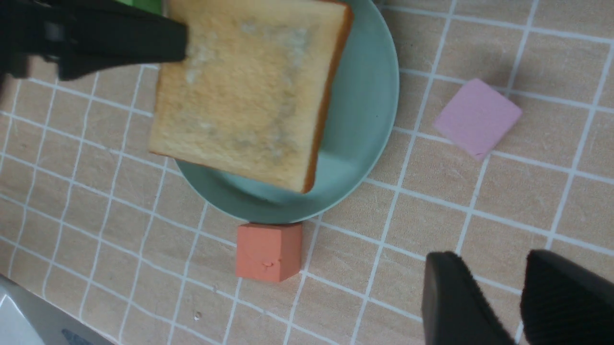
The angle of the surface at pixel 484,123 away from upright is 90 deg.
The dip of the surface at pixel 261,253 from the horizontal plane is 3 deg.
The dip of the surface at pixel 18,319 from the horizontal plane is 16 deg.
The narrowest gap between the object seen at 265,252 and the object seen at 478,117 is 4.5 in.
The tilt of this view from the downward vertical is 22 deg.
